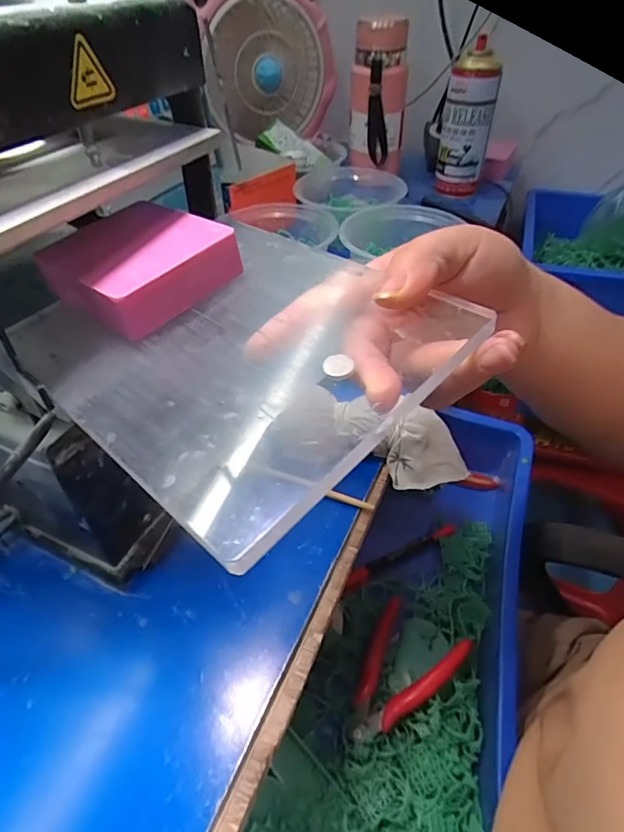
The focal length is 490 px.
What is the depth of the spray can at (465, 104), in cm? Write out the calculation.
Opposite edges: (484, 32), (451, 196)
True size ≈ 22.4 cm
Size in pixels = √((484 - 451)² + (196 - 32)²) = 167 px
Depth = focal length × true size / size in pixels = 490 × 22.4 / 167 = 65.7 cm
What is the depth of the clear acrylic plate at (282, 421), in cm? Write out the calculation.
Opposite edges: (226, 572), (488, 310)
True size ≈ 15.1 cm
Size in pixels = √((488 - 226)² + (572 - 310)²) = 371 px
Depth = focal length × true size / size in pixels = 490 × 15.1 / 371 = 19.9 cm
